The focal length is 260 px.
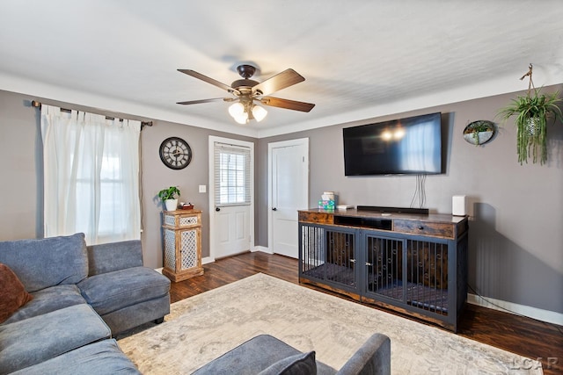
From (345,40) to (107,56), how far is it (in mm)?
1998

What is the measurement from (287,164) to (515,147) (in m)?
3.12

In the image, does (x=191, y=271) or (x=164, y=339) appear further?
(x=191, y=271)

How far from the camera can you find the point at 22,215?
2.74m

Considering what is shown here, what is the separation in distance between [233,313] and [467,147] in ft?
10.4

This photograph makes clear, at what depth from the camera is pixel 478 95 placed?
2.80m

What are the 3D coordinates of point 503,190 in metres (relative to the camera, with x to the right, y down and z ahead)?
(2.34, 0.03, 2.69)

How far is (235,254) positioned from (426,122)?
376 centimetres

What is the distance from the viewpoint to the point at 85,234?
3.09 m

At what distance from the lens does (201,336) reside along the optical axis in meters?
2.25

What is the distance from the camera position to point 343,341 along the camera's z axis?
2.20 metres

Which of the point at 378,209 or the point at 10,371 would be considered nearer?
the point at 10,371

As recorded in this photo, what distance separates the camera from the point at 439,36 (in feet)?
6.24

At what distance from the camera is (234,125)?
15.4 ft

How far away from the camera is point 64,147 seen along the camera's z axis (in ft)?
9.55

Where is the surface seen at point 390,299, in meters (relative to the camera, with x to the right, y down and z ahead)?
(1.16, 1.20, 2.72)

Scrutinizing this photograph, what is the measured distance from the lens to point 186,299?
118 inches

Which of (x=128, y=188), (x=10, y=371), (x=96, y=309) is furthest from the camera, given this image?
(x=128, y=188)

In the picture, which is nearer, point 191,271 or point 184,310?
point 184,310

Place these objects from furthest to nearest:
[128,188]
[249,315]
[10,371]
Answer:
[128,188] → [249,315] → [10,371]

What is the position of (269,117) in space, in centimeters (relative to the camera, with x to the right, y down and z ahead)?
(-19, -114, 413)

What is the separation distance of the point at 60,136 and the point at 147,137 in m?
0.98

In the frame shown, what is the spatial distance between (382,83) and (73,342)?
11.0ft
